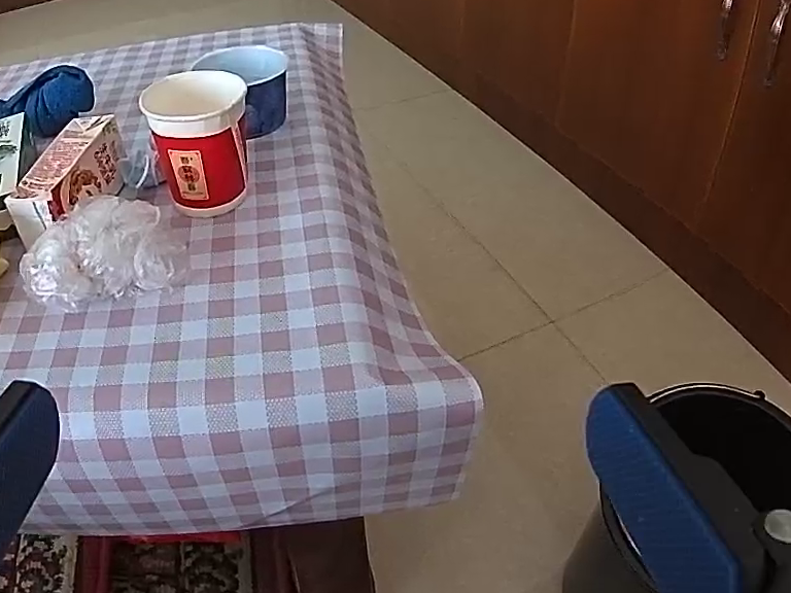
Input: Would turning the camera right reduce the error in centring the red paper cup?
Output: no
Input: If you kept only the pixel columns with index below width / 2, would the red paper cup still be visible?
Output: yes
